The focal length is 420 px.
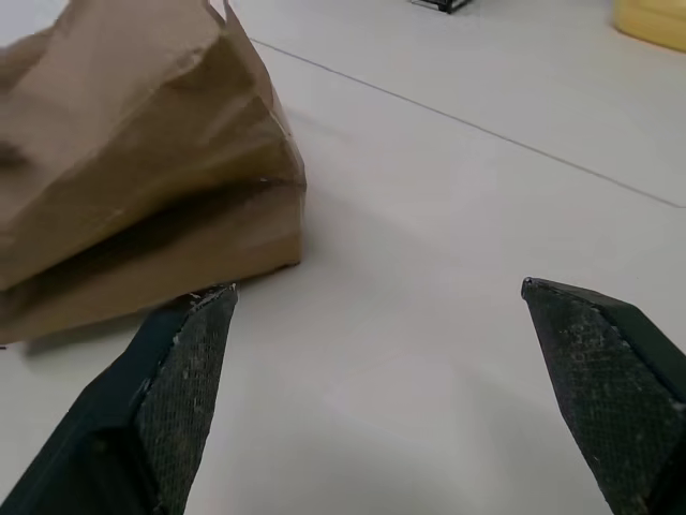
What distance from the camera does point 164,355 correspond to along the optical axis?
0.07 metres

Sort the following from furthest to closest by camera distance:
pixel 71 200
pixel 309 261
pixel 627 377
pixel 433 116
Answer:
pixel 433 116 → pixel 309 261 → pixel 71 200 → pixel 627 377

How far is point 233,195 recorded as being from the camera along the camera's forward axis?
0.16 meters

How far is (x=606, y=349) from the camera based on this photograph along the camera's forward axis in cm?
7.2

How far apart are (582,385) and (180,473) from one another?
0.241 ft

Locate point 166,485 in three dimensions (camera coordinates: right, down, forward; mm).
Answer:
(-27, 36, 64)

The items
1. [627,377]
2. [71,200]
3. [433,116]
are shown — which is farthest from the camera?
[433,116]

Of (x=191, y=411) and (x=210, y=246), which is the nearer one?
(x=191, y=411)

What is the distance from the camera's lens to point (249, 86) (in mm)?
132

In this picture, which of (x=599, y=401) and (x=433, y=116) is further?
(x=433, y=116)

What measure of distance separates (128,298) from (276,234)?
62mm

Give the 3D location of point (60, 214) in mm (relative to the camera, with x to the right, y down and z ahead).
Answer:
(-89, -13, 132)

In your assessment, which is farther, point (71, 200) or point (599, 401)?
point (71, 200)

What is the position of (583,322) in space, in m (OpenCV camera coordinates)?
(0.046, 0.013, 0.079)

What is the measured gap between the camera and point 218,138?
13.8 centimetres

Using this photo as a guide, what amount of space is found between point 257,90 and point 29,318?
0.12 metres

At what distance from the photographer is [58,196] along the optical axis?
0.13 meters

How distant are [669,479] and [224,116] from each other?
0.14m

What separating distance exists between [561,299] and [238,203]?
11.9 cm

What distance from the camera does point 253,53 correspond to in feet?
0.50

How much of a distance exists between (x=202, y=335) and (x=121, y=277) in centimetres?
9.3

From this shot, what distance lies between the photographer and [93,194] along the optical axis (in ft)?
0.43

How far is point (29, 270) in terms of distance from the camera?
0.14 m
